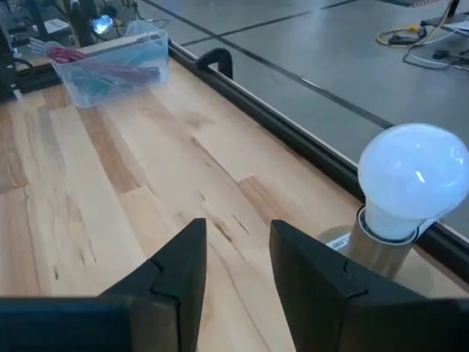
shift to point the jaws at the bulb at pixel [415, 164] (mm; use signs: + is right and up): [+102, +2]
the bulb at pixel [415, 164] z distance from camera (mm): 172
